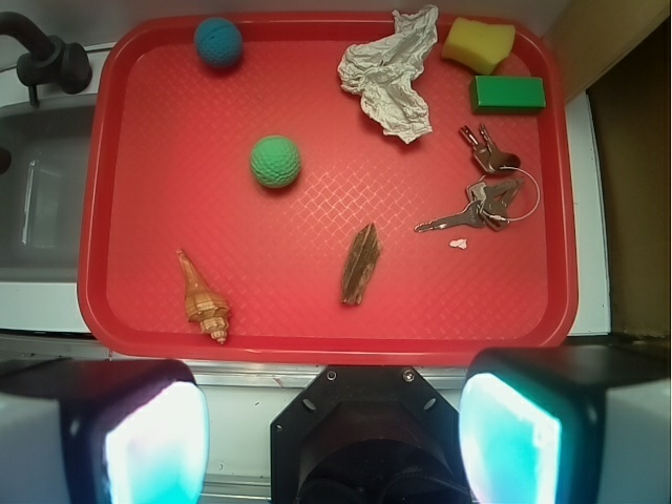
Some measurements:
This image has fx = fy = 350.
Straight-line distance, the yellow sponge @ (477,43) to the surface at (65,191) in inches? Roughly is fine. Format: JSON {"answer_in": 16}
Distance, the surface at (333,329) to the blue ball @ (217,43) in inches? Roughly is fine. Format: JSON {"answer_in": 11}
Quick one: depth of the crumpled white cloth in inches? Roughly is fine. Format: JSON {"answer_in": 12}
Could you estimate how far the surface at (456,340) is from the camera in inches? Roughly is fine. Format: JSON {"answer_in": 12}
